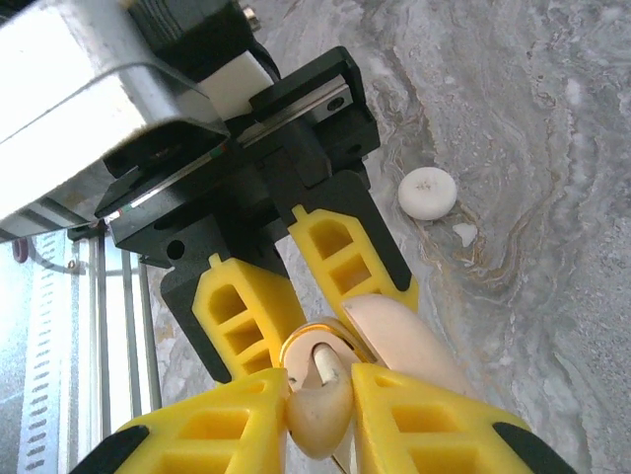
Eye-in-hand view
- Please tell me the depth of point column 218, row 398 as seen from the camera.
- About 7.4 cm.
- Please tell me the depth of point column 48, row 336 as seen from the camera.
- About 38.5 cm.
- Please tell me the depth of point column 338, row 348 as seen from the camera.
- About 9.8 cm.
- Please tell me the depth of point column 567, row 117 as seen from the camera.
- About 34.5 cm.
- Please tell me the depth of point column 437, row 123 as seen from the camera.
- About 37.8 cm.
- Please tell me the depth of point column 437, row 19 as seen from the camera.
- About 44.5 cm.
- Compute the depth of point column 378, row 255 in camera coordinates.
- About 10.6 cm.
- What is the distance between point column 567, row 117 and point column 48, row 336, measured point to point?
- About 54.1 cm.
